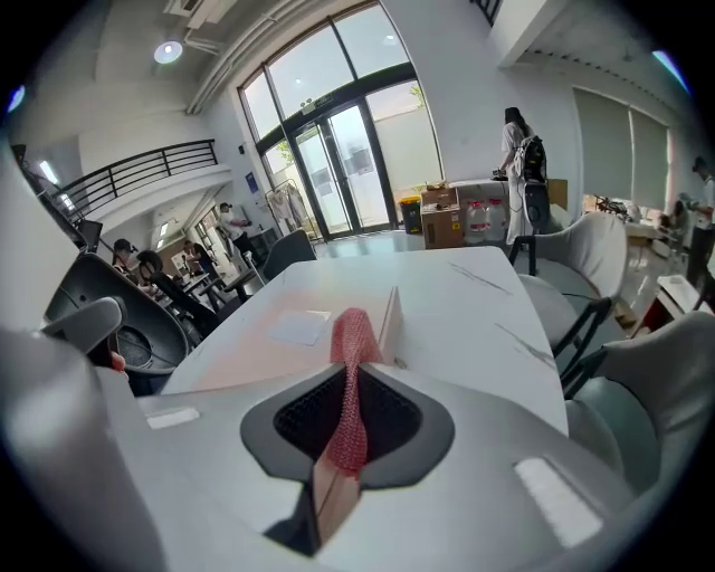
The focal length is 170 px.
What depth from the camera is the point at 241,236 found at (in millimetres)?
3480

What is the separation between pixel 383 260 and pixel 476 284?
0.756ft

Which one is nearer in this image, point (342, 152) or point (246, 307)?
point (246, 307)

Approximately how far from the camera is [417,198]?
2.32m

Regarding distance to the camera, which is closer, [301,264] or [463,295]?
[463,295]

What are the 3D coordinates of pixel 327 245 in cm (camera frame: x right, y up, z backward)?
(-54.3, 75.8, -342.7)

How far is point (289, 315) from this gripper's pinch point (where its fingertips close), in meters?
0.28

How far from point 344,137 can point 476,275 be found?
3.17 meters

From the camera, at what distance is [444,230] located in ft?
5.92

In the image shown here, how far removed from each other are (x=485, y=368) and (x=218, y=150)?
545.6 cm

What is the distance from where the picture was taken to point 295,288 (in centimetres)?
45.2

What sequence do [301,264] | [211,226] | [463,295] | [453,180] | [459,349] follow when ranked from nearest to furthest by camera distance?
[459,349]
[463,295]
[301,264]
[453,180]
[211,226]

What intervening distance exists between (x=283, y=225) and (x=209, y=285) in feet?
9.02

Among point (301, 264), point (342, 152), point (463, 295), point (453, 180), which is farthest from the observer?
point (342, 152)

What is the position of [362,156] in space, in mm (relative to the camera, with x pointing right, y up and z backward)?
(137, 2063, -2431)

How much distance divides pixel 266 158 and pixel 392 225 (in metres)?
3.10

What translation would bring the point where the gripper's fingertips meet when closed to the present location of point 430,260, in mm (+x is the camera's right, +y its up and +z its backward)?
(179, 101, -256)

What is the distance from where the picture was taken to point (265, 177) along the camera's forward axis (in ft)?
10.25

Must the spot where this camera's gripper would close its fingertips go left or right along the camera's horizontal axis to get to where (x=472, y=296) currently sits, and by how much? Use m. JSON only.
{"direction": "right", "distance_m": 0.195}

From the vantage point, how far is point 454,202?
1.82 meters

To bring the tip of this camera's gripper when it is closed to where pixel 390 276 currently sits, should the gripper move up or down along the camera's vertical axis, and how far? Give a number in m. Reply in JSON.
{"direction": "up", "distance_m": 0.065}

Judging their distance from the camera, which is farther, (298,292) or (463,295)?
(298,292)

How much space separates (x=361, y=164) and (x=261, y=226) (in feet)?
8.87

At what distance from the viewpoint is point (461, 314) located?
0.22m

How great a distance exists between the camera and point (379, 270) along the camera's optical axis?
402mm

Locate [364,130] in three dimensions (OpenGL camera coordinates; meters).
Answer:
(0.167, 2.404, -2.155)

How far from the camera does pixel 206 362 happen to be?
0.29m
